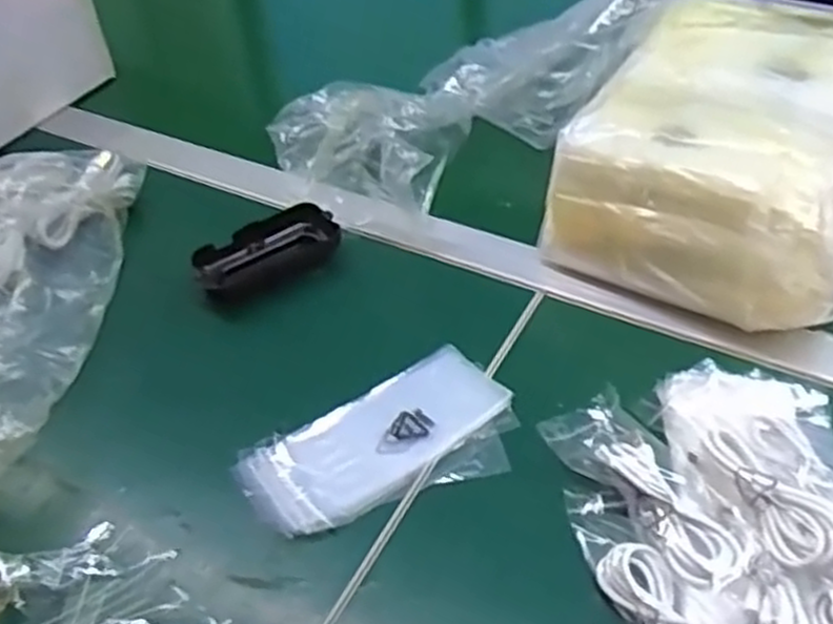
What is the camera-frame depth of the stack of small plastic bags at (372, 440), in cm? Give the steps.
Edges: (255, 510), (497, 382)
True span parallel to the image plane ≈ 17.2 cm
Span in the image = √((497 − 255)² + (510 − 382)²) = 274 px
Focal length ≈ 830 px
Depth = focal length × true span ÷ span in the image = 830 × 17.2 ÷ 274 = 52.1 cm
